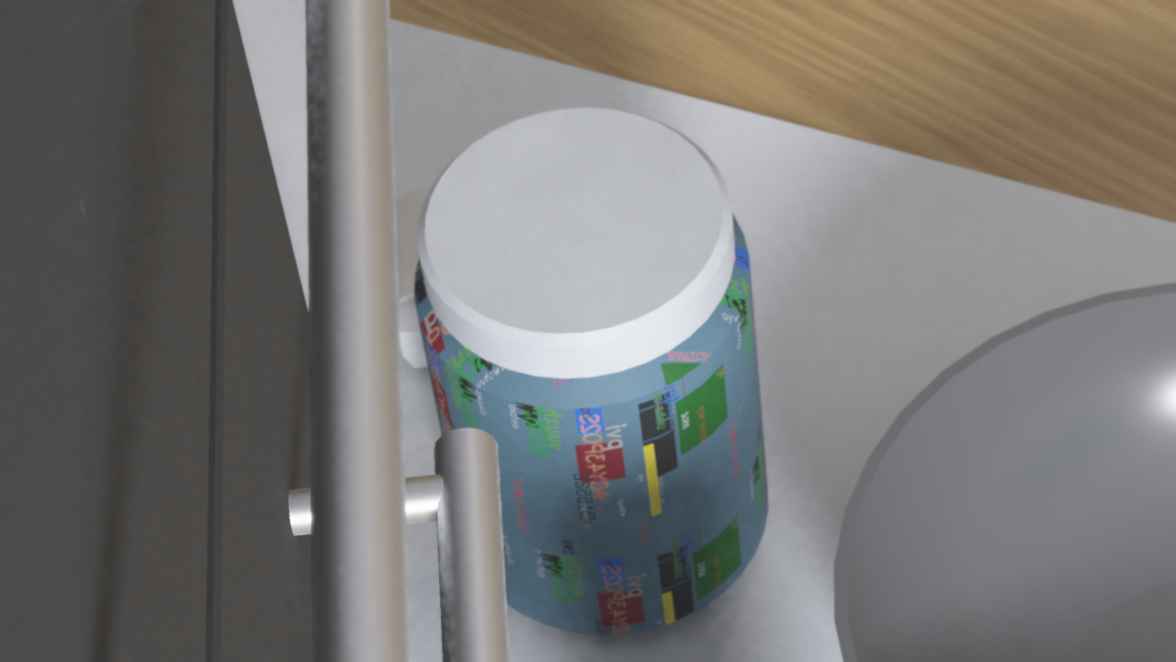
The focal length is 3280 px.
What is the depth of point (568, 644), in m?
0.797
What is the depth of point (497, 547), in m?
0.545
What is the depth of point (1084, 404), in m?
0.792
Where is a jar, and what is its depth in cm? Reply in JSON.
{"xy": [600, 362], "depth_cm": 71.5}
